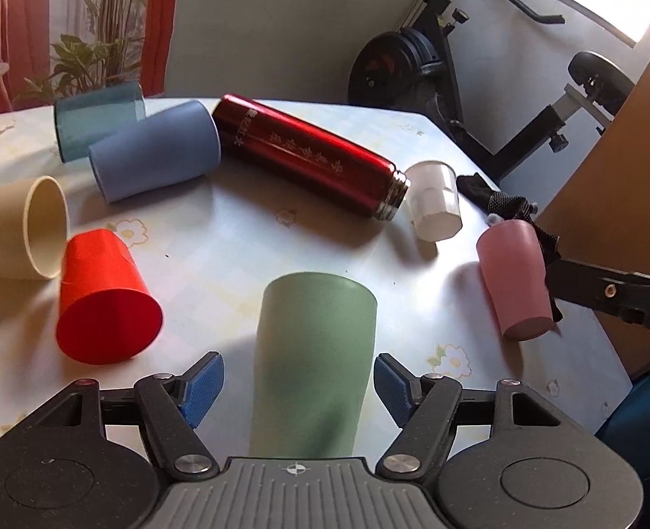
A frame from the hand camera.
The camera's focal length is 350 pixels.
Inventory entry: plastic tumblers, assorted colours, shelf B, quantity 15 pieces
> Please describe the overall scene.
Several plastic cups in different colours and a shiny red metal bottle are scattered on a table with a pale cloth. A dark gripper with two fingers reaches in from the bottom, in front of a green cup. Exercise equipment stands in the background, and a leafy plant and red curtains are at the upper left.
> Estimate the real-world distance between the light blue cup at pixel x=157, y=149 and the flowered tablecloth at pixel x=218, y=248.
Approximately 9.7 centimeters
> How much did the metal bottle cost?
Can't tell from the photo
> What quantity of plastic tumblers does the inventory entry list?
15 pieces
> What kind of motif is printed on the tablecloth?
Flowers
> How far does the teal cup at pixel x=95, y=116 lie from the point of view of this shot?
Approximately 25.9 centimeters
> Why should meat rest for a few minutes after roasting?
Resting helps the meat keep more of its juices when it is cut.
